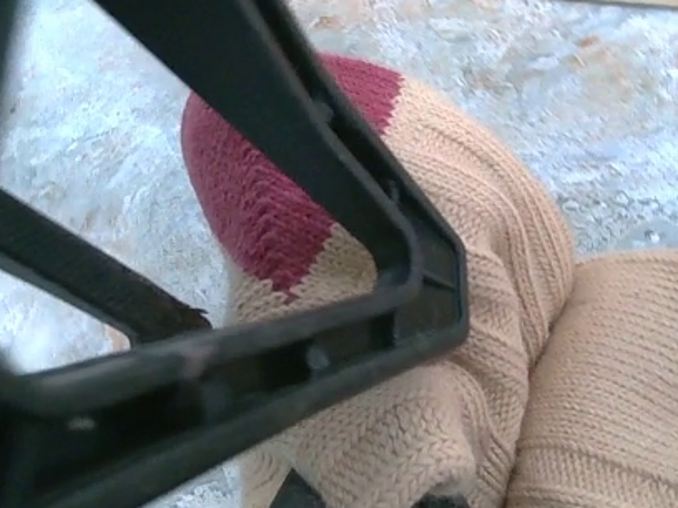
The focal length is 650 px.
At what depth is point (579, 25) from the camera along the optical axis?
0.587 ft

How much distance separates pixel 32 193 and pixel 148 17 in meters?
0.20

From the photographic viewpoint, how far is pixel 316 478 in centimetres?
8.2

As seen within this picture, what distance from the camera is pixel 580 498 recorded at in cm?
8.7

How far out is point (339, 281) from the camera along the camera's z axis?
96 mm

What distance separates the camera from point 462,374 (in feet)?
0.31

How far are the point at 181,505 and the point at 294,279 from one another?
0.07 m

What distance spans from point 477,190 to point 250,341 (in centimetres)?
5.9

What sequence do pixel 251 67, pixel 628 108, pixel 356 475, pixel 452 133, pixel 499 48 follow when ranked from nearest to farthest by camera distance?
pixel 251 67, pixel 356 475, pixel 452 133, pixel 628 108, pixel 499 48

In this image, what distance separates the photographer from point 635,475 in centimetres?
8.9

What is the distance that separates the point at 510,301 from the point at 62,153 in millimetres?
202

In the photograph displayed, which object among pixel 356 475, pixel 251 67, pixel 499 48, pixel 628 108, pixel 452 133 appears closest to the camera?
pixel 251 67

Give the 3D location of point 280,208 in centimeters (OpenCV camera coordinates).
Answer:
(-0.9, -0.7, 10.1)

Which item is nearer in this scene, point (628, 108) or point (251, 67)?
point (251, 67)

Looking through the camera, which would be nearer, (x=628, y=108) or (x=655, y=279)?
(x=655, y=279)

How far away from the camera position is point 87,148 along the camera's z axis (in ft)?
0.79

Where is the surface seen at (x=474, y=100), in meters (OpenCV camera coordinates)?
(0.037, -0.042, 0.178)

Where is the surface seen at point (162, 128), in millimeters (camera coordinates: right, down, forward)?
(-62, -44, 230)

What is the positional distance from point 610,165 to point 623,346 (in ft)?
0.19

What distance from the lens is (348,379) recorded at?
63mm

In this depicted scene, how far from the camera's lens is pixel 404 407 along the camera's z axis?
8.6cm

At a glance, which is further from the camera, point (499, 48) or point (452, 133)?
point (499, 48)

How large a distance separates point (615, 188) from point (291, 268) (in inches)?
3.36
